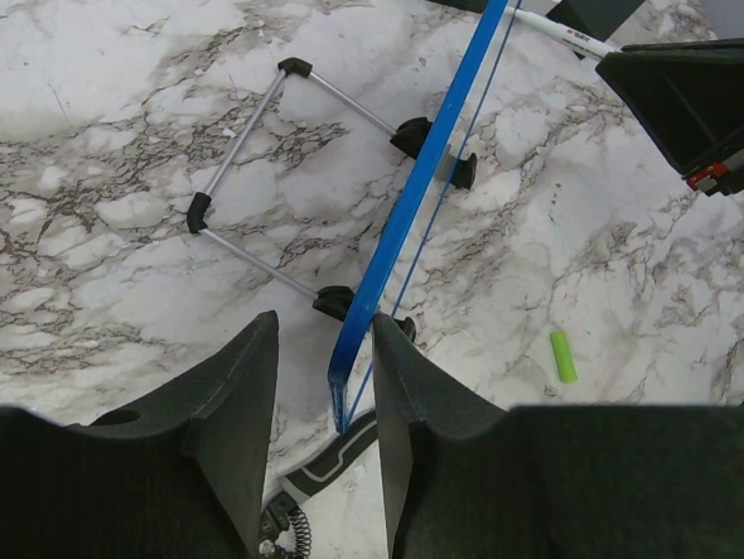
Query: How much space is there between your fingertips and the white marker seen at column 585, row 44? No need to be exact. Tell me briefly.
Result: My estimate: 259 mm.
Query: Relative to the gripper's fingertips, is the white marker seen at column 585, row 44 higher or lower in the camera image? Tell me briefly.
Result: The white marker seen at column 585, row 44 is higher in the camera image.
